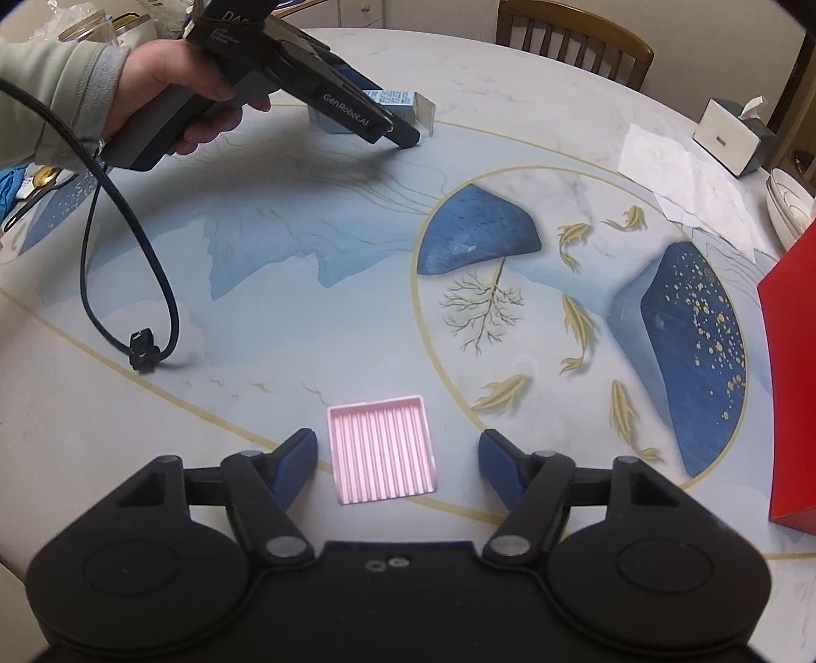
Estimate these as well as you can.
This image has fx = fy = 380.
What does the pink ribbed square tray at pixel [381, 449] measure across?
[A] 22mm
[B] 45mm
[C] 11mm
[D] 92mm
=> [B] 45mm
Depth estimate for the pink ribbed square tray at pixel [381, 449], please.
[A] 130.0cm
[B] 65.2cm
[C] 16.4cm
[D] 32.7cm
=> [C] 16.4cm
